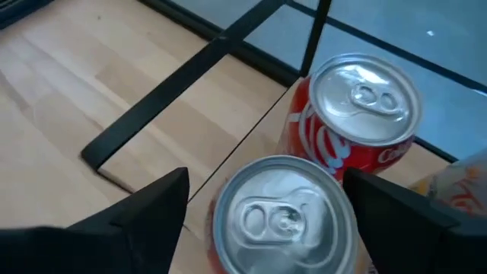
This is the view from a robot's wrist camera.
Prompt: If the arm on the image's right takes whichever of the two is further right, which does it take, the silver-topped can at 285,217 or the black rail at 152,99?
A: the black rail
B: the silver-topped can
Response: B

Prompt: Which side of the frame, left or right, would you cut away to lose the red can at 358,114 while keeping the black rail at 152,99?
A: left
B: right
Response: B

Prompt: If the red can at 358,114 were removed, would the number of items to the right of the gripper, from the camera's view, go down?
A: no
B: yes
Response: B

